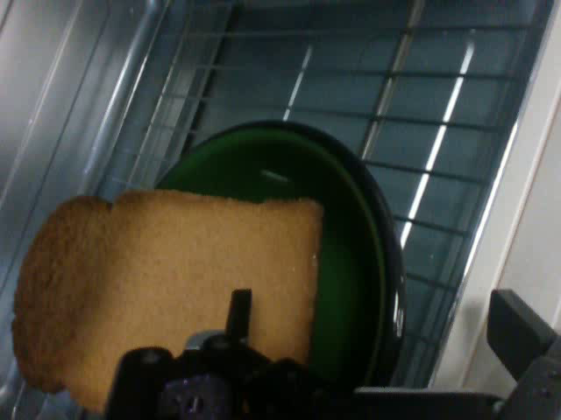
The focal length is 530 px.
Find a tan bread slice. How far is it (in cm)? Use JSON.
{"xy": [141, 271], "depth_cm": 24.3}
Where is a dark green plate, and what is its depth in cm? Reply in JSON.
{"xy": [261, 161], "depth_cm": 24.4}
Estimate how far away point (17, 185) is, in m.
0.403
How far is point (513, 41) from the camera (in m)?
0.259
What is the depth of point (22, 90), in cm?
39.2
